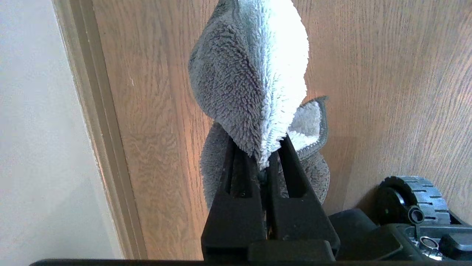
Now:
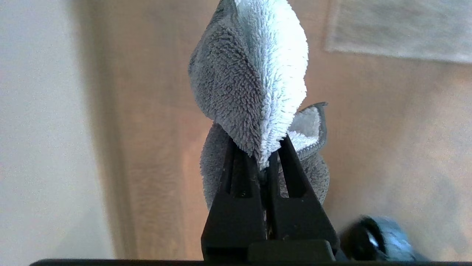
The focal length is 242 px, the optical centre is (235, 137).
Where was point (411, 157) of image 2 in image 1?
[438, 106]
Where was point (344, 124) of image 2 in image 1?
[360, 71]
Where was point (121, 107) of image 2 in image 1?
[111, 69]
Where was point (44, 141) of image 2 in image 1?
[18, 89]
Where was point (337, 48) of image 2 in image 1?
out of view
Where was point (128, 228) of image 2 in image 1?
[131, 207]
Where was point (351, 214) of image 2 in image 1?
[372, 178]
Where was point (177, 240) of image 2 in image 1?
[184, 220]
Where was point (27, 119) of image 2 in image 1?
out of view
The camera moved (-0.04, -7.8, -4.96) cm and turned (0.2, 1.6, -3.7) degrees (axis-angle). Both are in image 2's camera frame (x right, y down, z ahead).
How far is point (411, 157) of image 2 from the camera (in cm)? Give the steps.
Match in image 1: (438, 106)
Lens distortion: small
Without the rotation = (438, 106) rotated by (-0.2, -1.6, 3.7) degrees = (428, 120)
Shift in y = 120 − 157 = -37 px
Pixels from centre = 120 − 137 = -17 px
Depth = (focal length × move down − pixels from centre × move ahead) ÷ shift = (242 × (-7.8) − (-17) × (-4.96)) ÷ (-37) = (-1887.6 − 84.32) ÷ (-37) = -1971.92 ÷ (-37) = 53.3 cm
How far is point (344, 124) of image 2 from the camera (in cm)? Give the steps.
Match in image 1: (360, 71)
Lens distortion: small
Without the rotation = (360, 71) rotated by (-0.2, -1.6, 3.7) degrees = (355, 81)
Shift in y = 81 − 124 = -43 px
Pixels from centre = 81 − 137 = -56 px
Depth = (focal length × move down − pixels from centre × move ahead) ÷ shift = (242 × (-7.8) − (-56) × (-4.96)) ÷ (-43) = (-1887.6 − 277.76) ÷ (-43) = -2165.36 ÷ (-43) = 50.4 cm
